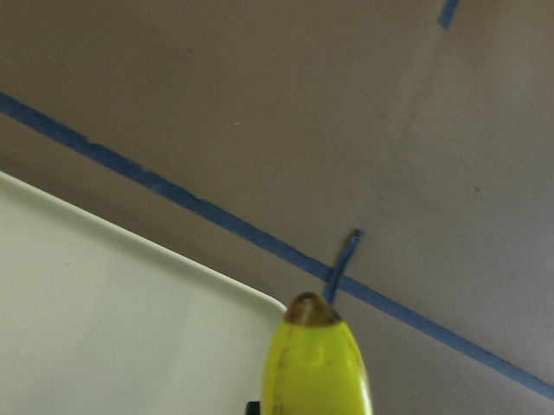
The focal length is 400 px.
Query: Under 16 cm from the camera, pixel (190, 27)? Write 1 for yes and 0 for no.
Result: 0
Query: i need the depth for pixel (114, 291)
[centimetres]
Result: 22.2 cm
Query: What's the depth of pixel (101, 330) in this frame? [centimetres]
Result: 21.9 cm
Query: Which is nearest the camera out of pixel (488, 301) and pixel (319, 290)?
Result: Pixel (319, 290)
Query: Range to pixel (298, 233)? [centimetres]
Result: 25.8 cm
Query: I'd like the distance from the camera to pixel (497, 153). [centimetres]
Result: 30.9 cm
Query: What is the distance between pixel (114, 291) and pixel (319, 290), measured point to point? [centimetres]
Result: 12.4 cm
